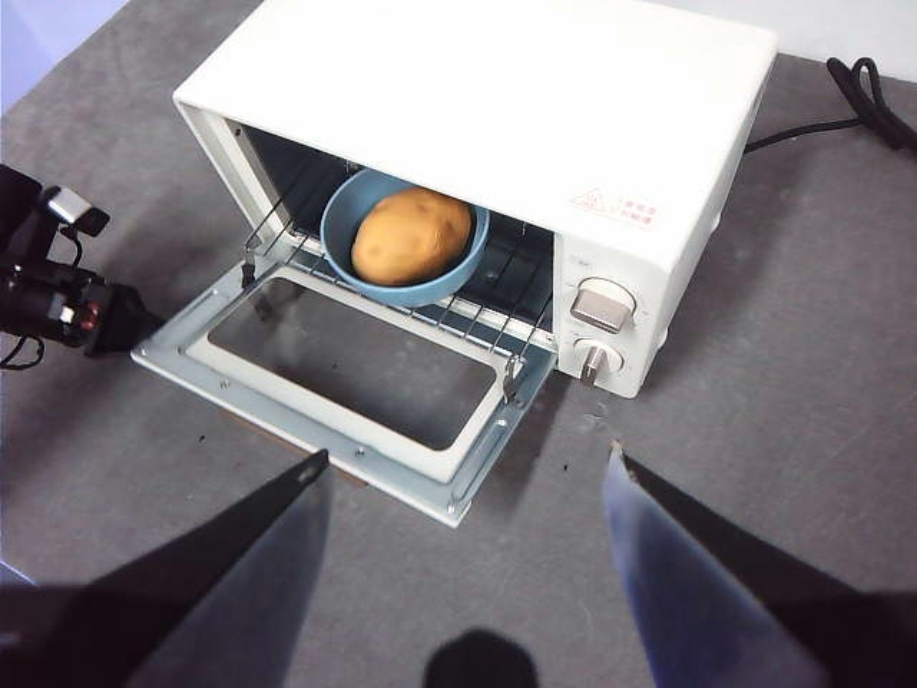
**Question:** How far does the blue bowl at (x=409, y=295) sit from the table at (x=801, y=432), in mm? Number only.
**Answer:** 319

**Question:** Nearer to camera: the oven, or the table?
**Answer:** oven

**Question:** One of the knobs: how wide, in mm? Number only.
**Answer:** 35

